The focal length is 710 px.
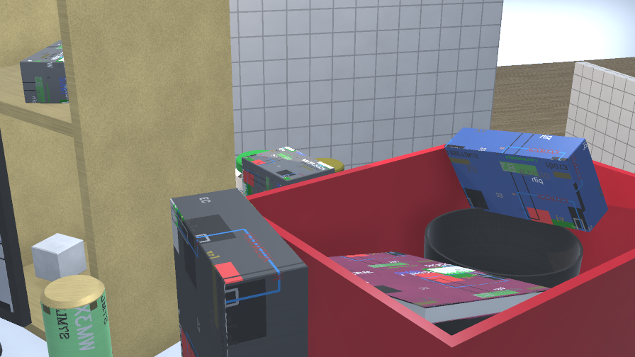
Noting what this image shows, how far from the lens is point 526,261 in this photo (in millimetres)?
868

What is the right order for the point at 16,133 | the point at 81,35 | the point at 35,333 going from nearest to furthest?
the point at 81,35 → the point at 35,333 → the point at 16,133

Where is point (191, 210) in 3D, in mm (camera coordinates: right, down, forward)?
(-102, 26, 580)

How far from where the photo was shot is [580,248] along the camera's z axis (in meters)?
0.769

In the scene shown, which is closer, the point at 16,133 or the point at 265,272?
the point at 265,272

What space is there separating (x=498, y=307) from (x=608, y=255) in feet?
0.941

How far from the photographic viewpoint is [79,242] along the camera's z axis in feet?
2.848

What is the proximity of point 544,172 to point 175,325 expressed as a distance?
42.1cm

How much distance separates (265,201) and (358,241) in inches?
5.85

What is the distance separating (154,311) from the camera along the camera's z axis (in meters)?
0.728

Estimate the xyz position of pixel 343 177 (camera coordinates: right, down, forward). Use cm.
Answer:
(2.8, -0.1, 76.7)

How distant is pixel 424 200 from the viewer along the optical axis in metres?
0.858

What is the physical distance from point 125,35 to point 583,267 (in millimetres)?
581

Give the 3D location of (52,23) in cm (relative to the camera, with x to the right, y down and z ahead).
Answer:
(-31.5, -18.5, 84.8)

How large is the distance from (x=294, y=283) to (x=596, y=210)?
407 millimetres

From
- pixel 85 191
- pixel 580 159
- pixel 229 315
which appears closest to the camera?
pixel 229 315

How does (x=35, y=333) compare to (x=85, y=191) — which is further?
(x=35, y=333)

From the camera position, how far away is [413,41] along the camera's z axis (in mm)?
1282

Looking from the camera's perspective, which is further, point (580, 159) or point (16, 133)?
point (16, 133)

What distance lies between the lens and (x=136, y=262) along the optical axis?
2.272ft

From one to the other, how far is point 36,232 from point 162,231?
273mm

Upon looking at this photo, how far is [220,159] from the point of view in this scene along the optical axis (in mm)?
754

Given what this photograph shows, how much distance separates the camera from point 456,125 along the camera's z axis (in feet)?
4.500
